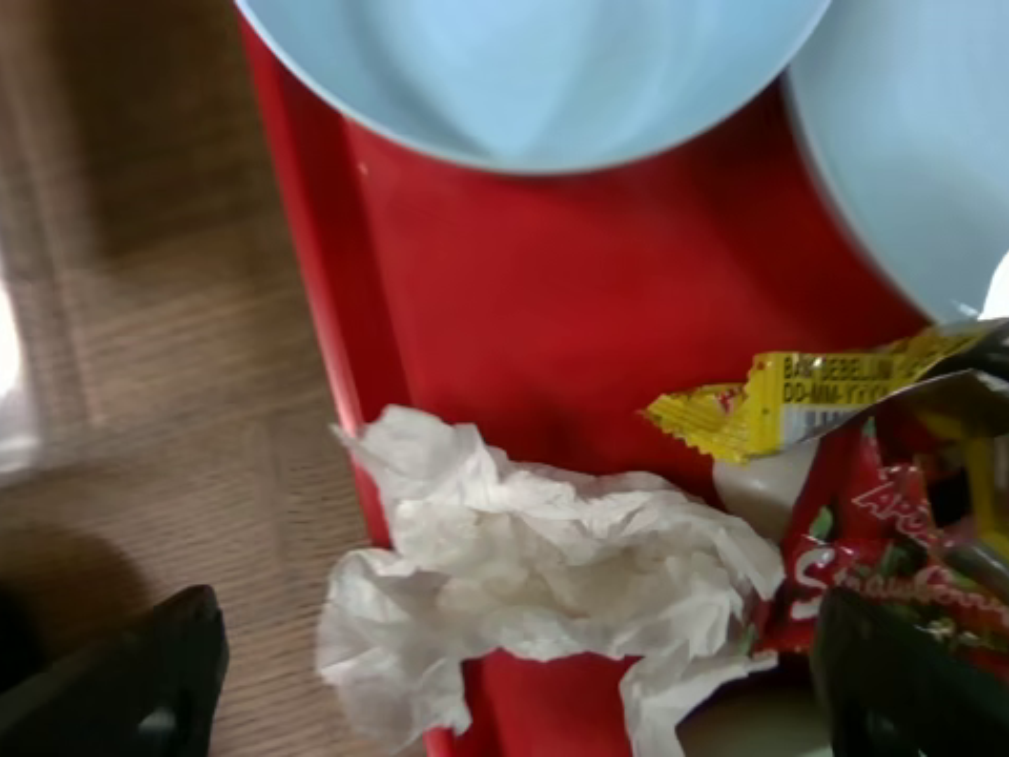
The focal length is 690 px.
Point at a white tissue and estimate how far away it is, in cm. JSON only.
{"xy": [553, 564], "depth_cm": 13.5}
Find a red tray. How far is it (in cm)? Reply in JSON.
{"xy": [530, 301], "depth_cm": 16.7}
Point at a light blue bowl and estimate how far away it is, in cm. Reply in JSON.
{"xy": [516, 85], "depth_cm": 16.3}
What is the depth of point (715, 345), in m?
0.170
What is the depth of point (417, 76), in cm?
16.1
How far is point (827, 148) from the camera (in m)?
0.156
